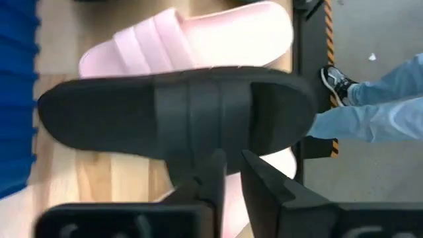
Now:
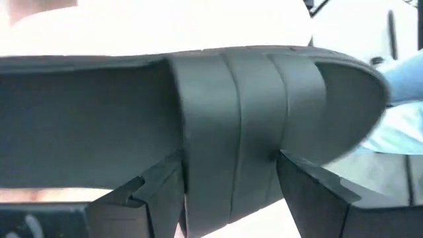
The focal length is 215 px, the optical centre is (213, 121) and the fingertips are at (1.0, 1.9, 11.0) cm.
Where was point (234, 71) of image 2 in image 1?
[189, 93]
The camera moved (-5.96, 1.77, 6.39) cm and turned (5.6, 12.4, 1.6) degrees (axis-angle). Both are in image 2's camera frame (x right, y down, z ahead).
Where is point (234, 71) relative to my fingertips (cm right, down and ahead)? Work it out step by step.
Same point in image 1: (189, 93)
Lens distortion: small
With the camera's turn undone = (189, 93) rotated by (-5.6, -12.4, -1.6) degrees = (140, 115)
Disparity in x = 140 - 234 = -94 px
Pixels from centre = 140 - 213 = -73 px
Depth = (focal length · move right - pixels from centre · move ahead) / disparity = (215 · (-5.96) - (-73) · 6.39) / (-94) = (-1281.4 - (-466.47)) / (-94) = -814.93 / (-94) = 8.7 cm
Right of the camera = (x - centre x) · depth / focal length = (234 - 213) · 8.7 / 215 = 0.8 cm
Down from the camera = (y - centre y) · depth / focal length = (71 - 121) · 8.7 / 215 = -2.0 cm
Offset = (right, down, depth) - fingertips = (0.8, -2.0, 8.7) - (1.0, 1.9, 11.0) = (-0.2, -3.9, -2.3) cm
Is that point where the fingertips would close? no
